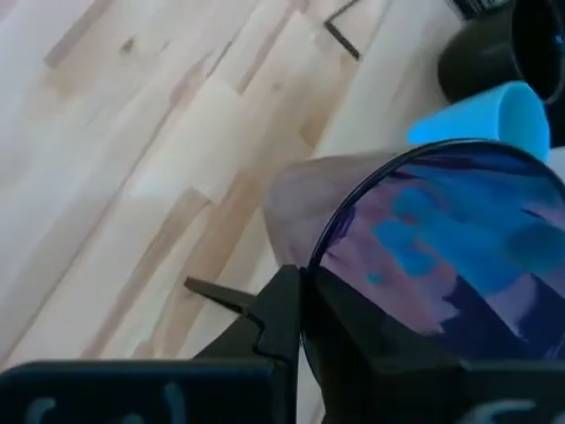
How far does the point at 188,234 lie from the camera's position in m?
0.418

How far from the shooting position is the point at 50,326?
0.339m

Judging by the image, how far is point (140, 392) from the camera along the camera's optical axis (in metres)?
0.034

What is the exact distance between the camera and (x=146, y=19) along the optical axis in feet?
1.342

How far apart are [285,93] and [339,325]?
467mm

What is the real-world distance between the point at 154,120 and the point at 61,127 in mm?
91

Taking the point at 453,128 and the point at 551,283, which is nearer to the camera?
the point at 551,283

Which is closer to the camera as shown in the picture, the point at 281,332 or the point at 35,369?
the point at 35,369

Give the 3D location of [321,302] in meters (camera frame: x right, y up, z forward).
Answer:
(0.008, -0.019, 0.082)

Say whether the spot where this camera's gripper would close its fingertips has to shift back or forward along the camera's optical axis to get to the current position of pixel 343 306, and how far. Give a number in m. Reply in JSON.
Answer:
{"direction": "back", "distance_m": 0.032}

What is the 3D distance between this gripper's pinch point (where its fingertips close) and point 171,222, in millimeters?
324

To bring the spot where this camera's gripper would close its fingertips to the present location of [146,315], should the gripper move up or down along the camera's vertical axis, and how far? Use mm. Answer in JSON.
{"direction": "down", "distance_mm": 86}

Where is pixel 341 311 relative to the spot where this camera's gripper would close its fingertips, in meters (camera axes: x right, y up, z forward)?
(0.006, 0.001, -0.034)

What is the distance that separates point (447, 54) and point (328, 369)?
440mm

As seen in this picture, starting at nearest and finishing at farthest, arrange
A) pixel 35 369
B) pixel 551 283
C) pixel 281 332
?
pixel 35 369, pixel 281 332, pixel 551 283

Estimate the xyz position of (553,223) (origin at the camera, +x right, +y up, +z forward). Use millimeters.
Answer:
(92, -4, 132)

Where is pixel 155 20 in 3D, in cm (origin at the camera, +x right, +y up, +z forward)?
(-14.0, 21.1, 41.5)

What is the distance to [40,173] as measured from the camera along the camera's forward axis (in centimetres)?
34.4

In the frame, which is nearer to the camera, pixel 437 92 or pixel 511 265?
pixel 511 265

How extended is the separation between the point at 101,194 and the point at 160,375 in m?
0.379

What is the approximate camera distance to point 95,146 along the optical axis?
0.372 metres

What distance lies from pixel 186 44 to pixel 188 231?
0.214 m

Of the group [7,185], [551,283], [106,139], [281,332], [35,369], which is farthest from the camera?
[106,139]

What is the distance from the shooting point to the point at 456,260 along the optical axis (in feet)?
0.480

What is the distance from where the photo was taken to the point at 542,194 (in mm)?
130

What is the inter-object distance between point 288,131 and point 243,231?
148 mm

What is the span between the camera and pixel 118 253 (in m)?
0.376
